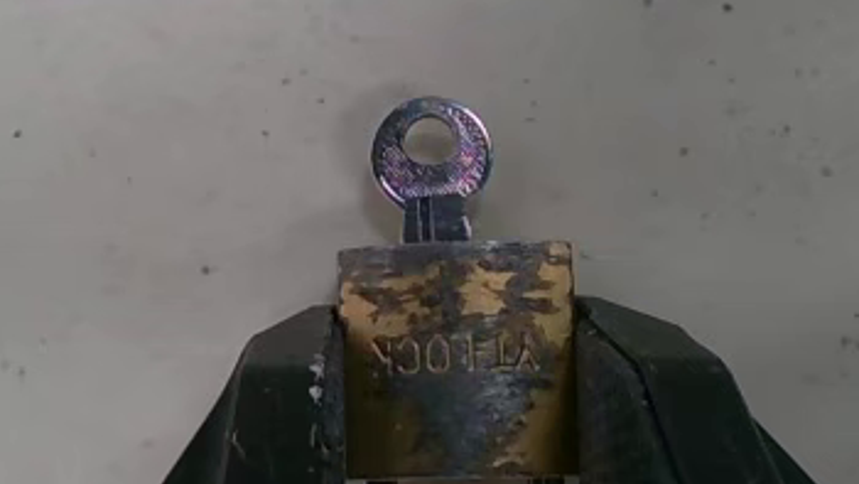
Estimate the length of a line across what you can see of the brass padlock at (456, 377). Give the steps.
Actual size ~ 2.2 cm
Edge pixels: (454, 241), (458, 475)
Size in pixels = sqrt((458 - 454)**2 + (475 - 241)**2) = 234 px
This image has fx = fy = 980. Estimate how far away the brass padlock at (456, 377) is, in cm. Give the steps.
Distance from the camera = focal length * actual size / size in pixels = 980 * 2.2 / 234 = 9.2 cm
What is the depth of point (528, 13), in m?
0.113
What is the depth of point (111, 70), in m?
0.115
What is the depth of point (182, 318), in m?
0.109
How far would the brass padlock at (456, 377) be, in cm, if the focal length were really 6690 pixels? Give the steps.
Distance from the camera = focal length * actual size / size in pixels = 6690 * 2.2 / 234 = 62.9 cm
